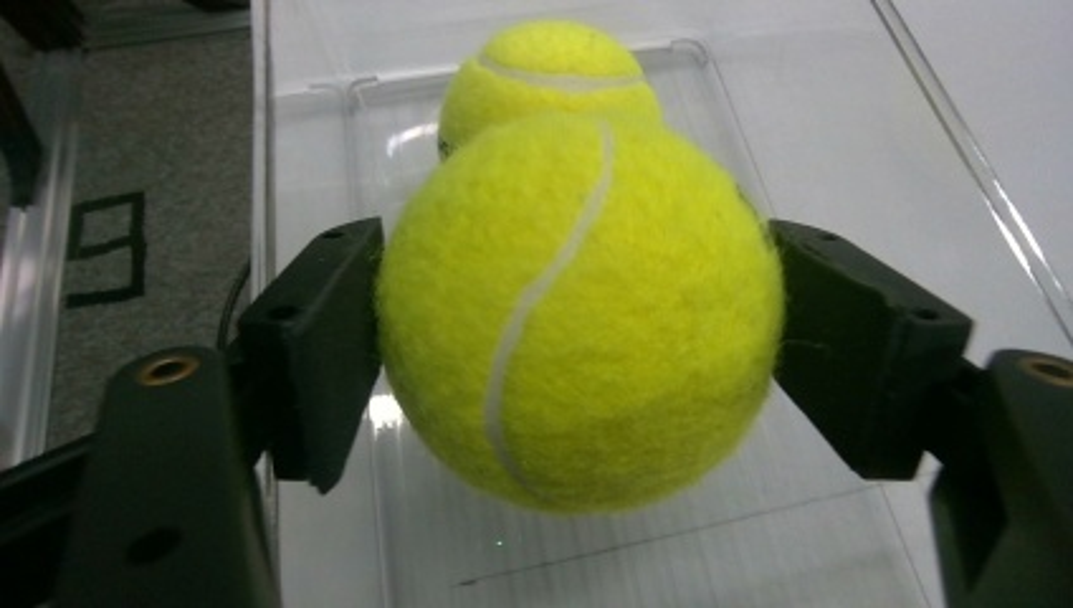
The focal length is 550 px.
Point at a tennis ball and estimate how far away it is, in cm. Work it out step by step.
Location: (550, 64)
Edges: (446, 96), (635, 64)
Apparent span = sqrt((635 - 446)**2 + (96 - 64)**2) = 192 px
True span ~ 5.0 cm
Depth = focal length * true span / apparent span = 550 * 5.0 / 192 = 14.3 cm
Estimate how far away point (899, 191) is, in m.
0.207
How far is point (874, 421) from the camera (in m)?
0.080
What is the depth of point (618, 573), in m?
0.154
